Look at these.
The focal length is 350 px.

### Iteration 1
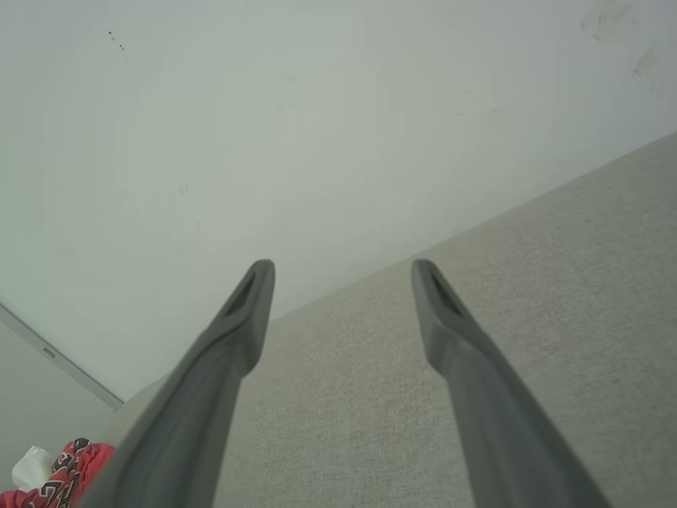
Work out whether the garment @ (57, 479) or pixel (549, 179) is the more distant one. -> pixel (549, 179)
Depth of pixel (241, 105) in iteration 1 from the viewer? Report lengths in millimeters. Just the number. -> 578

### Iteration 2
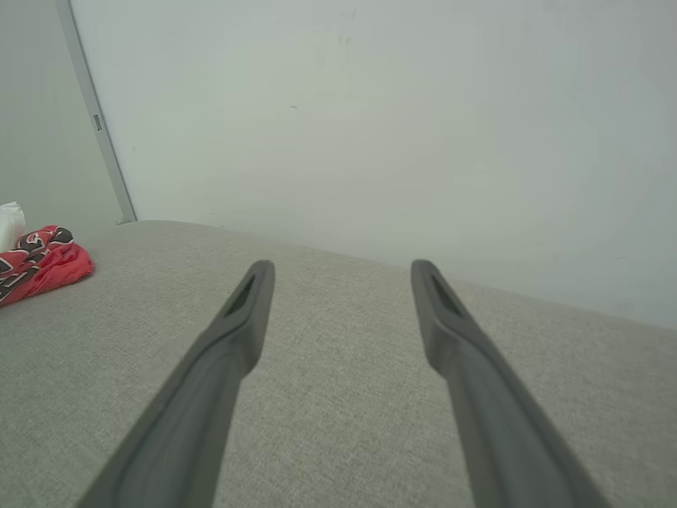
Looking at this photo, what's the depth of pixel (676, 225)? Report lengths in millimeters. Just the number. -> 382
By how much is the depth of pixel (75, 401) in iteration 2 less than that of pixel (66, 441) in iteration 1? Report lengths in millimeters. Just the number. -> 680
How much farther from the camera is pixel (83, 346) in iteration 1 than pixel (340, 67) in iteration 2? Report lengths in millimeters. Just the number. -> 454

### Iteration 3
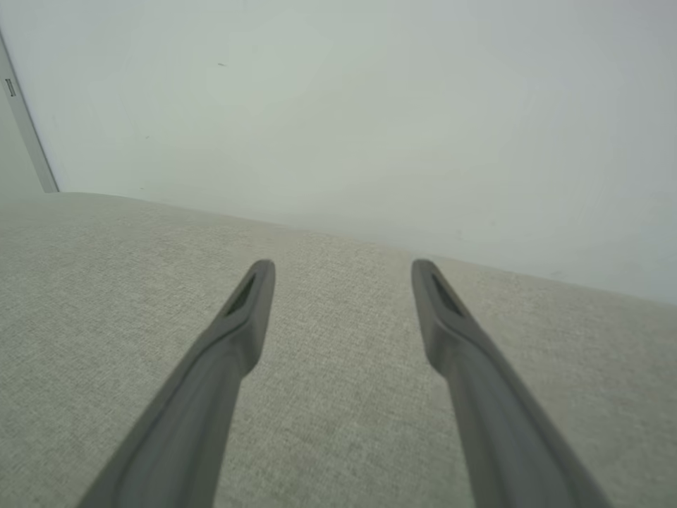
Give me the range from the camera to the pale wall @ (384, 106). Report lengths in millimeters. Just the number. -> 442
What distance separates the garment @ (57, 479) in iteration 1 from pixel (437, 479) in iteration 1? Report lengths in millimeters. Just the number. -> 520

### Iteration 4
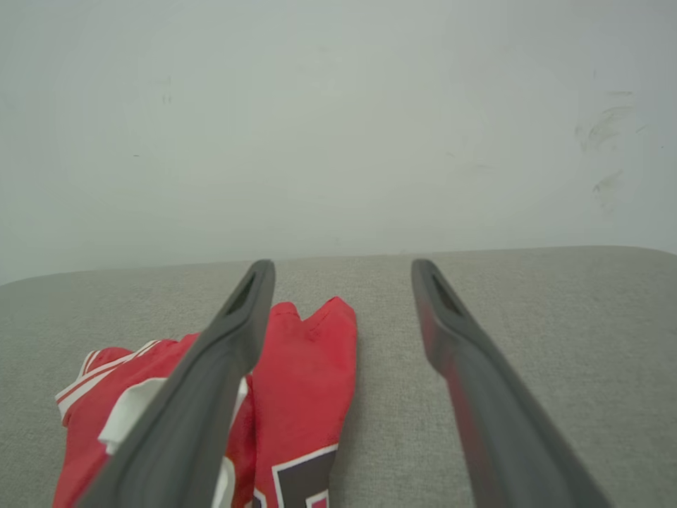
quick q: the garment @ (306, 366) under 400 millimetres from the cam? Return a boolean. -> true
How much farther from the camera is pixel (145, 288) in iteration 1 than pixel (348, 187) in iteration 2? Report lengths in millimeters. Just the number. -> 229
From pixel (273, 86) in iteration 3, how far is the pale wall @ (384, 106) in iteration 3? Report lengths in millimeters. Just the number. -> 173
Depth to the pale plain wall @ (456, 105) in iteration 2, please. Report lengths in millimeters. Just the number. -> 451
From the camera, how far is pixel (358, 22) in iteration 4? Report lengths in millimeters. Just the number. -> 523
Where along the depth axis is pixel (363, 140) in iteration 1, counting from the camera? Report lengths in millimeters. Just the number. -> 580
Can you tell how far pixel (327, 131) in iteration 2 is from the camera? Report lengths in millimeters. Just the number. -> 564
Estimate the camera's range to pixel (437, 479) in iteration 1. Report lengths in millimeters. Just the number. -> 212
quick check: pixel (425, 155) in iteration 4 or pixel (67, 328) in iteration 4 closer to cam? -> pixel (67, 328) in iteration 4
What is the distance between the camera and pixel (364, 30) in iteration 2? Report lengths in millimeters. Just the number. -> 470
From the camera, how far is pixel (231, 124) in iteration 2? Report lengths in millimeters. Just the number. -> 666
